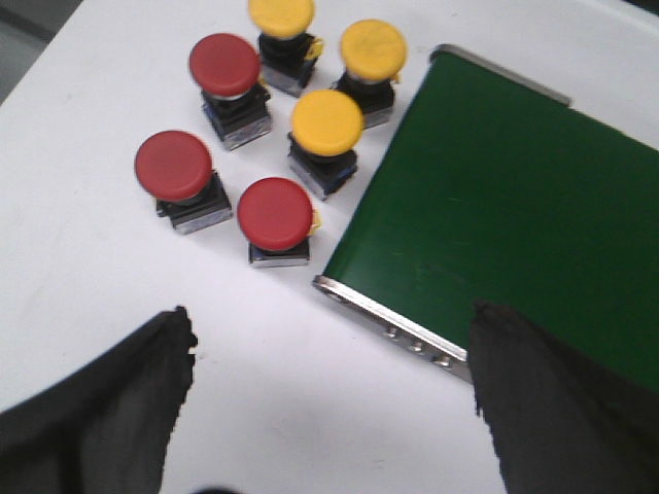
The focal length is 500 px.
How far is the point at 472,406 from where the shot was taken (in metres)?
0.303

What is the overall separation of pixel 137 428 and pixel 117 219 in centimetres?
25.7

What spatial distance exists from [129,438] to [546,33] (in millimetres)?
396

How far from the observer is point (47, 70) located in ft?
1.135

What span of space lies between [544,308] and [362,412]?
0.393 ft

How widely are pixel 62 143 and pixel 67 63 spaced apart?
6.0 cm

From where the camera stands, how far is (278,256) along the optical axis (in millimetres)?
290

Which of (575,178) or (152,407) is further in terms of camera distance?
(575,178)

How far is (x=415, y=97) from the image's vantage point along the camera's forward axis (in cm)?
28.5

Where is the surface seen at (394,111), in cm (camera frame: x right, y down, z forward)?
(4.5, -7.8, 35.0)

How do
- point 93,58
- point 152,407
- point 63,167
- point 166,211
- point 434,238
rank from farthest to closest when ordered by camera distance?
point 93,58
point 63,167
point 166,211
point 434,238
point 152,407

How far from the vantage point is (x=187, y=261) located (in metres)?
0.315

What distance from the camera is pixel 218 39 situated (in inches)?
10.84

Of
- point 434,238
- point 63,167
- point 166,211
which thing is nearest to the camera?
point 434,238

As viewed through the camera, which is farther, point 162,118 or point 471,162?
point 162,118

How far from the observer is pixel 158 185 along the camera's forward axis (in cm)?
24.9

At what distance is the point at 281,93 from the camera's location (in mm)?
351

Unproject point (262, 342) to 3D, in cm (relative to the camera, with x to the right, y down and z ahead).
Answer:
(-4.1, 7.1, 30.4)

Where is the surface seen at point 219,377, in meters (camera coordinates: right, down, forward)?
(-0.065, 0.090, 0.297)

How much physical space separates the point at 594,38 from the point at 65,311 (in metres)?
0.411

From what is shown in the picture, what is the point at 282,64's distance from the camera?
321mm

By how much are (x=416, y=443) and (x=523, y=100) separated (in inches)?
8.05

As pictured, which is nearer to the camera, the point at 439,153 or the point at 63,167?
the point at 439,153
